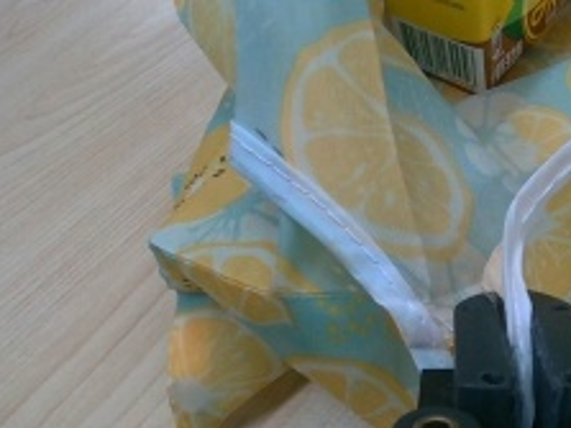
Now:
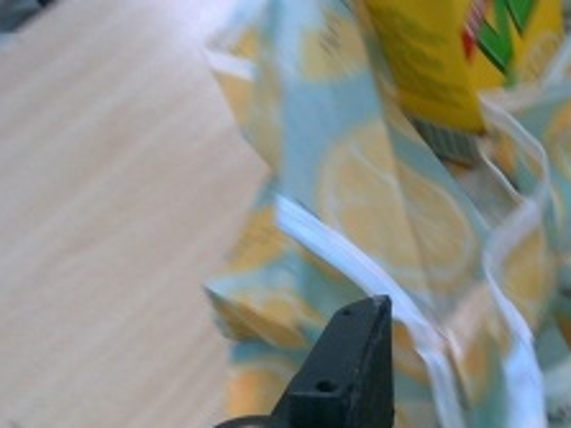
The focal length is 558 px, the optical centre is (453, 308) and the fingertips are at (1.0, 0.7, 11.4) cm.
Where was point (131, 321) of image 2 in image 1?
[47, 256]
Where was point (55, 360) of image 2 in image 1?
out of view
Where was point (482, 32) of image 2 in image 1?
out of view
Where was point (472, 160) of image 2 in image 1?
[470, 81]
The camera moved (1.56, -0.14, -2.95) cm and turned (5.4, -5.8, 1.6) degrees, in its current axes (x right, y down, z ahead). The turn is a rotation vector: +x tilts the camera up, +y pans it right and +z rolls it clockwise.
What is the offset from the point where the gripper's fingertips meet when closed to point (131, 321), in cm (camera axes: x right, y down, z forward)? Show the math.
In image 1: (47, 256)
Lens distortion: small
Corrected for the turn = (47, 256) rotated by (-5.4, 5.8, -1.6) degrees = (128, 320)
Shift in x = 128 − 131 = -3 px, too small to triangulate
Estimated depth ≈ 23.9 cm
Right of the camera = (x − centre x) × depth ÷ focal length = (131 − 453) × 23.9 ÷ 558 = -13.8 cm
Down from the camera = (y − centre y) × depth ÷ focal length = (321 − 308) × 23.9 ÷ 558 = 0.6 cm
From the fingertips = (right, down, depth) − fingertips = (-13.8, 0.6, 23.9) − (1.0, 0.7, 11.4) = (-14.8, -0.1, 12.5) cm
Would closing now pinch that exact spot? no
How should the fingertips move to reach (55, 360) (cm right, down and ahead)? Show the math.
In image 1: out of view, so can't triangulate
Estimated depth ≈ 23.8 cm
Right of the camera ≈ -17.2 cm
Down from the camera ≈ 2.2 cm
From the fingertips = (right, down, depth) − fingertips = (-17.2, 2.2, 23.8) − (1.0, 0.7, 11.4) = (-18.2, 1.5, 12.4) cm
Would closing now pinch that exact spot? no
